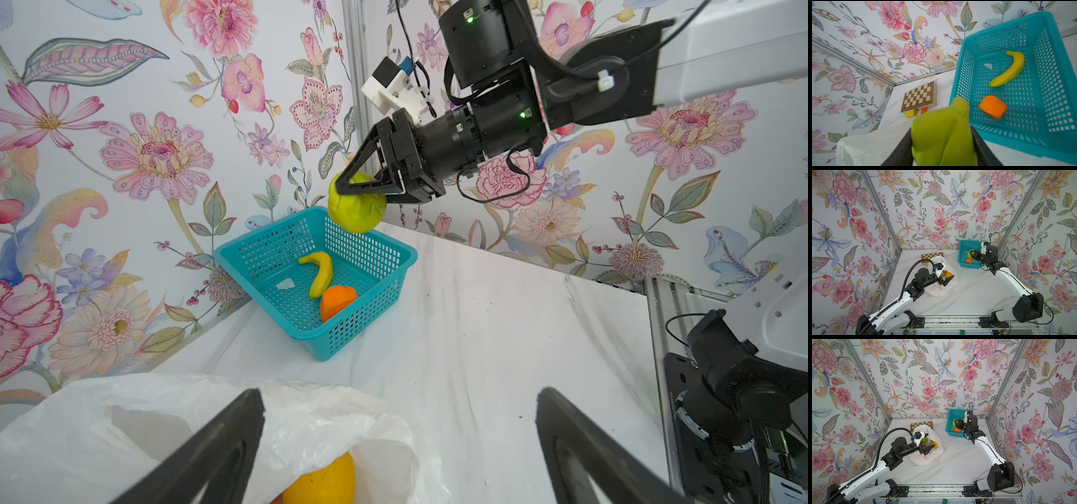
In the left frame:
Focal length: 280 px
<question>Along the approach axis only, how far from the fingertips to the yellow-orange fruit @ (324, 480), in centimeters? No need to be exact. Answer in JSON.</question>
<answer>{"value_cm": 9}</answer>
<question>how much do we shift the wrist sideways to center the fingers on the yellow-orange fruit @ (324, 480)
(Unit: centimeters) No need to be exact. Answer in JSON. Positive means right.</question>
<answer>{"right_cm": -7}</answer>
